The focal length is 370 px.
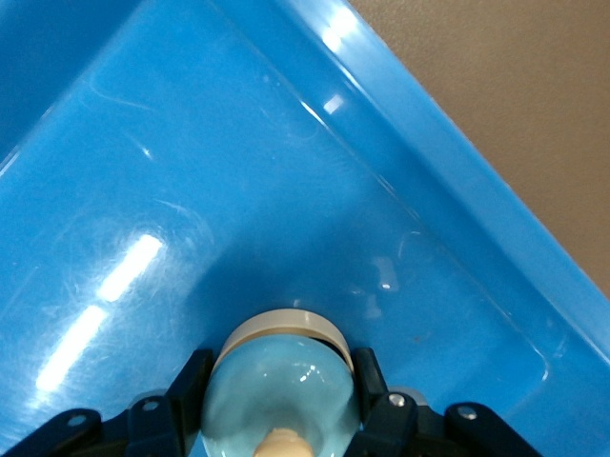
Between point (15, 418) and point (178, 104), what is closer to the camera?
point (178, 104)

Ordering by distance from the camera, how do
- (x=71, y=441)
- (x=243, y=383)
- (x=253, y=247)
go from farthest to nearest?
1. (x=253, y=247)
2. (x=243, y=383)
3. (x=71, y=441)

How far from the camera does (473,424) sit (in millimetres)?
98

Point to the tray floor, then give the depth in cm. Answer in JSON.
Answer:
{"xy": [239, 191], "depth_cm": 13.9}

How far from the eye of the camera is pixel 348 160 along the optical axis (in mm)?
138

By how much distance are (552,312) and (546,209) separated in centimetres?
4.5

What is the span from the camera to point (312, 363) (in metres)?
0.124

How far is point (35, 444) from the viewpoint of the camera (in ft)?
0.311

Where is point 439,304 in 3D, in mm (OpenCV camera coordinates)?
(54, 30, 149)

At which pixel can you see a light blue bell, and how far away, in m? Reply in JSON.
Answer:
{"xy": [280, 390], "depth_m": 0.120}

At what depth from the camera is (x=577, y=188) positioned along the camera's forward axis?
144 mm

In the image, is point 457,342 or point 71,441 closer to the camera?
point 71,441

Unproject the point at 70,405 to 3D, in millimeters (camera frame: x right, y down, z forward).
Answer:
(-100, 74, 154)

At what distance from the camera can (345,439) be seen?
0.403 feet

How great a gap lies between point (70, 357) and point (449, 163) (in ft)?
0.532

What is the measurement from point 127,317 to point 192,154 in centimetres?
7.0

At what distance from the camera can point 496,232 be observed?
0.112m

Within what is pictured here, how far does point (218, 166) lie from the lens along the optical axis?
137 mm

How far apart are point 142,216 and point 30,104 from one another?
5.2 centimetres
